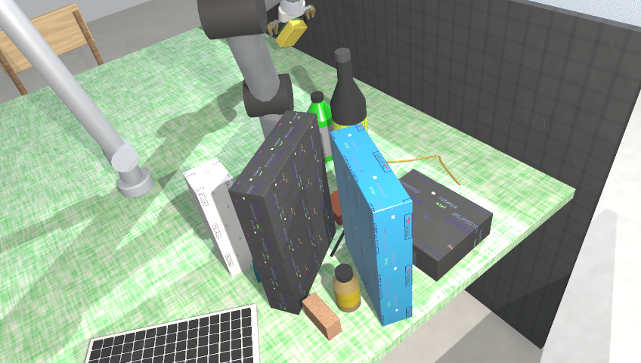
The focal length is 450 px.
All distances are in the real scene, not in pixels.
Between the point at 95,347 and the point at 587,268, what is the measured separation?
165.1 centimetres

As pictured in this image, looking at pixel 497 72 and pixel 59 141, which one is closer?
pixel 497 72

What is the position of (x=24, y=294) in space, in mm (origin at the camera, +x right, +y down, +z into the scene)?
(-605, 231, 930)

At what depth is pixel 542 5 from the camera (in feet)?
3.054

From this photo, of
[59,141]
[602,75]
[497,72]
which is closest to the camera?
[602,75]

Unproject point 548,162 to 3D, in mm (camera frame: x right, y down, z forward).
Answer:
(550, -46, 1096)

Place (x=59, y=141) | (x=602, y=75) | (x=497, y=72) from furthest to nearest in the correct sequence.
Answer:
(x=59, y=141) → (x=497, y=72) → (x=602, y=75)

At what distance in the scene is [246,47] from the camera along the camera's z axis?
2.689 feet

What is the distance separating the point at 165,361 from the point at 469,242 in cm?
57.0

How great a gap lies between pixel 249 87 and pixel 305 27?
588 mm

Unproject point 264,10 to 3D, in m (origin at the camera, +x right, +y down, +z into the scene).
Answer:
(-0.099, -0.301, 0.800)

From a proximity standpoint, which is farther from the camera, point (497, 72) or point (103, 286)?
point (497, 72)

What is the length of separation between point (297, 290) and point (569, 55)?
0.717 m

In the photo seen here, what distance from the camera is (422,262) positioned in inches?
32.46

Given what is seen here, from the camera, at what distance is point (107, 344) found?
79.6cm

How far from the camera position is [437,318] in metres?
1.621

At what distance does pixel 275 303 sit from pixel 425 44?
81.7 cm

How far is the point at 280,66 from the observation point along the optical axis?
5.029ft

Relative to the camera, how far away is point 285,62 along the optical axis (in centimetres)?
155.3

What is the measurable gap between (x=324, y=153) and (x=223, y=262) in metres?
0.363

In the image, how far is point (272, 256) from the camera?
0.708 meters

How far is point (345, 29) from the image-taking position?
4.931 feet

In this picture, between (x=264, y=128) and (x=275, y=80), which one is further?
(x=264, y=128)
